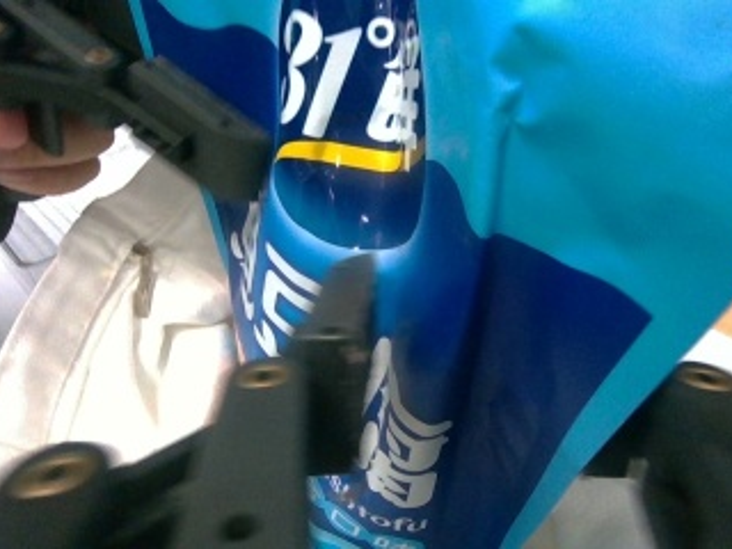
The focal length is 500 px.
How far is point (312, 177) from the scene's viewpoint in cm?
12.3

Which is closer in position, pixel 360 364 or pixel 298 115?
pixel 360 364

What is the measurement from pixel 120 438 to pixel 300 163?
0.511 ft

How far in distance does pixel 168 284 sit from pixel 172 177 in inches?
2.08

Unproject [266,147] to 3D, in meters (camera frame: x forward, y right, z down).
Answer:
(0.135, -0.026, -0.034)

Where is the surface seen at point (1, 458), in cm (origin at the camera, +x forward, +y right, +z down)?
(18.5, -12.9, 6.5)

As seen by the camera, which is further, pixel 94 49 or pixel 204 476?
pixel 94 49

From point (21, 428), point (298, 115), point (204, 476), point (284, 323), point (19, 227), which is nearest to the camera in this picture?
point (204, 476)

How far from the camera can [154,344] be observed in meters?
0.24

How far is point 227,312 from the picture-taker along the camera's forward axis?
254mm

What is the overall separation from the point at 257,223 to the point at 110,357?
4.91 inches

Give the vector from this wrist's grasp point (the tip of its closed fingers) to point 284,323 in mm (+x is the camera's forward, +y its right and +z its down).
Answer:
(34, -41, 6)

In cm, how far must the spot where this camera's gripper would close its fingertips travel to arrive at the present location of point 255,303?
7.0

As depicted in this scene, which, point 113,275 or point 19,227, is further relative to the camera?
point 19,227

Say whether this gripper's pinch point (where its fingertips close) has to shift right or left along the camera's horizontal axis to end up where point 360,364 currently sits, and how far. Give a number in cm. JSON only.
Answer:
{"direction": "left", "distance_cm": 1.8}

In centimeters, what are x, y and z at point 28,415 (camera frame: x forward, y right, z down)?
(19.9, -12.9, 5.4)

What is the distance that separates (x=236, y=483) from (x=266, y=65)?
0.10 m

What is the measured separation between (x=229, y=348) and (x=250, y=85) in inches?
5.54

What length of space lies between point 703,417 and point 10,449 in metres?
0.22

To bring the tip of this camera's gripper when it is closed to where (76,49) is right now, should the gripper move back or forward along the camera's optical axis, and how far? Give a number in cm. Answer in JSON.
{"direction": "forward", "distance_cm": 2.4}

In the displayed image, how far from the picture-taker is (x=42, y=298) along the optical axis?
0.722 ft

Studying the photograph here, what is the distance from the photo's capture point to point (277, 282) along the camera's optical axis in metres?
0.14

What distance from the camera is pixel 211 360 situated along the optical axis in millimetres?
227

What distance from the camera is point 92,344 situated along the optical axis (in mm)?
231

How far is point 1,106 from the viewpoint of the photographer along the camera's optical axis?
0.515ft

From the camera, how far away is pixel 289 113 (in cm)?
12.2

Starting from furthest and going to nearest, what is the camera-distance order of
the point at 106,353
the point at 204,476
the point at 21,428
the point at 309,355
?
the point at 106,353, the point at 21,428, the point at 309,355, the point at 204,476
